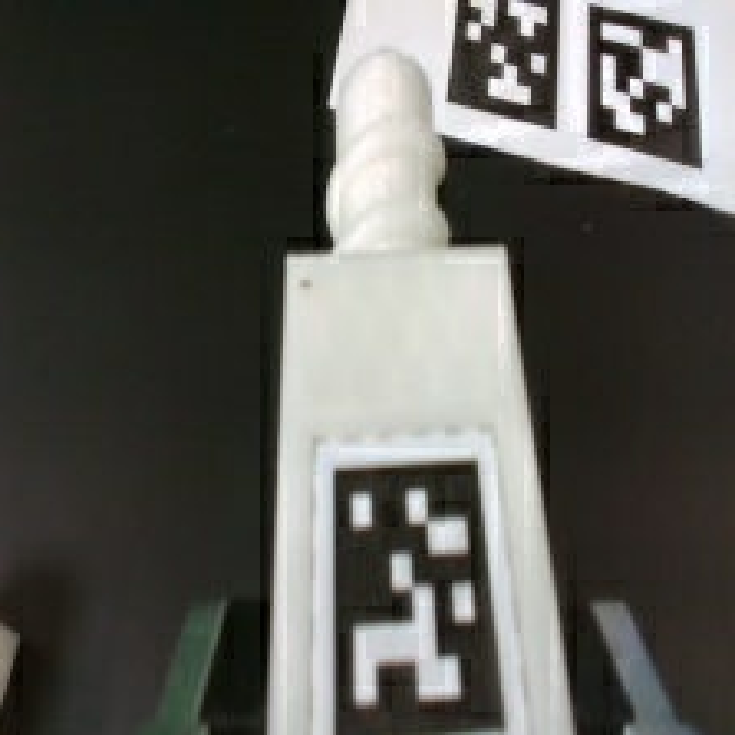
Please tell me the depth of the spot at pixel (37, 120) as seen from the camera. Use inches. 9.1 inches.
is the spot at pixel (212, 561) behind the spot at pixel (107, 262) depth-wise No.
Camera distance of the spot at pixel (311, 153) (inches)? 8.8 inches.
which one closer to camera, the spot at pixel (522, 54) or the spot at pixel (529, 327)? The spot at pixel (529, 327).
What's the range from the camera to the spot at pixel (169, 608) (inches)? 6.8 inches.
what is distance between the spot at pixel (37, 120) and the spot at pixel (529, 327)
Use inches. 8.5 inches.
